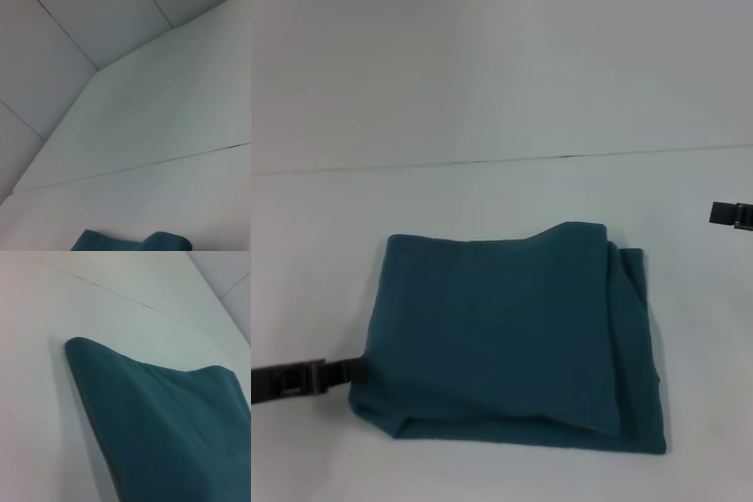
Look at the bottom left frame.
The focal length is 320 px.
[INFO] additional distance the spot at pixel column 245, row 385 beyond the spot at pixel column 109, row 465: 14 inches
[INFO] camera range to the spot at pixel column 120, row 319: 16 inches
[INFO] viewer distance to the spot at pixel column 53, row 381: 10 inches
[INFO] the spot at pixel column 245, row 385 ↔ the spot at pixel column 195, row 354 distance: 6 inches
[INFO] camera depth of the spot at pixel column 195, row 354: 21 inches
[INFO] the spot at pixel column 172, row 328 distance from lens: 21 inches
